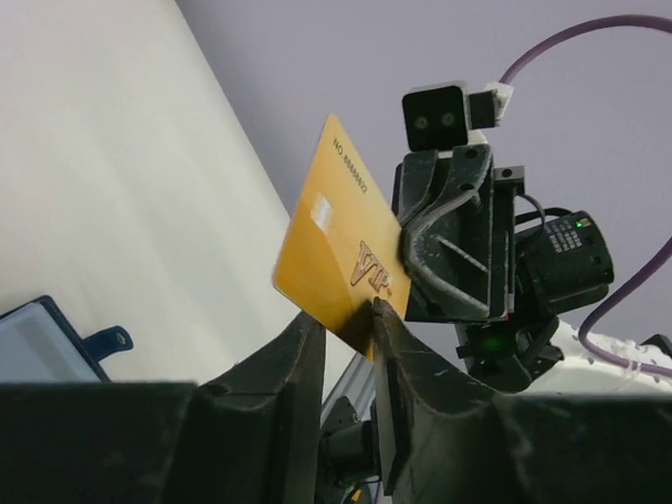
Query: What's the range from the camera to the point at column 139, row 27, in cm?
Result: 60.9
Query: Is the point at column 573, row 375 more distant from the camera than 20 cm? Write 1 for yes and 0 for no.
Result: 1
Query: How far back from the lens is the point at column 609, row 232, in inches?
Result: 25.9
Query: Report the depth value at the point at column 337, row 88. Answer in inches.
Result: 29.0
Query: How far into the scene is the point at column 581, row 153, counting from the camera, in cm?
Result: 64.3
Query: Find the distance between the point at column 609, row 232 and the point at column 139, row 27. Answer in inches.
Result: 29.9
